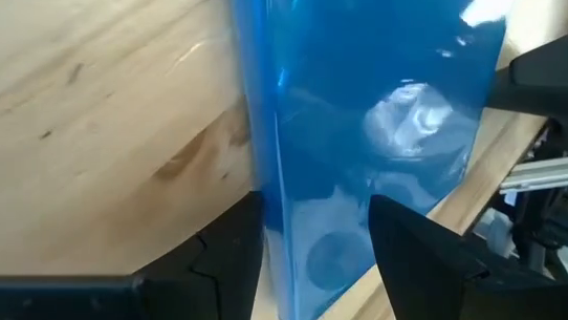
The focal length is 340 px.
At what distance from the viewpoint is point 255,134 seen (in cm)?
9.1

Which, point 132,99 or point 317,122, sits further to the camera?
point 317,122

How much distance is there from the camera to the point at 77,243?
0.072 m

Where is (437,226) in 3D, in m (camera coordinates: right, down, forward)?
(0.038, 0.016, 0.082)

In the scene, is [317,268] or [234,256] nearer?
[234,256]

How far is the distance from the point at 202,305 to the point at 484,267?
0.166 feet

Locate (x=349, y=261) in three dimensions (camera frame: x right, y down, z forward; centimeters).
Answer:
(2.9, 4.4, 14.8)

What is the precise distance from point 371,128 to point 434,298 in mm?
62

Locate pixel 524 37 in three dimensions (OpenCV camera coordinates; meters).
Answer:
(0.135, -0.069, 0.183)

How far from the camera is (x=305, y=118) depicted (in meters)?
0.095

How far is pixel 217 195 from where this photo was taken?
92 millimetres

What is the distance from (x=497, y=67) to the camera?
6.88 inches

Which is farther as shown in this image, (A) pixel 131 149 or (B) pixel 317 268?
(B) pixel 317 268

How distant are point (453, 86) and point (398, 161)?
4.2 cm

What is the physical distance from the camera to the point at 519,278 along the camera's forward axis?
5.8cm

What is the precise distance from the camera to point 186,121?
0.077 meters

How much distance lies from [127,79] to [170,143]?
0.017 meters

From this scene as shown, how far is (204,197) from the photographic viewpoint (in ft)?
0.294

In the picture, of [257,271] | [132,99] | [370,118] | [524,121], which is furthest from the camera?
[524,121]

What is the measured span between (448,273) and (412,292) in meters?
0.017

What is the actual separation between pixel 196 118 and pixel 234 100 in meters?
0.011

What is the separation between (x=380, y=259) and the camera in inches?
3.81

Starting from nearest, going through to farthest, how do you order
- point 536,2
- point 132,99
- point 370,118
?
point 132,99 → point 370,118 → point 536,2
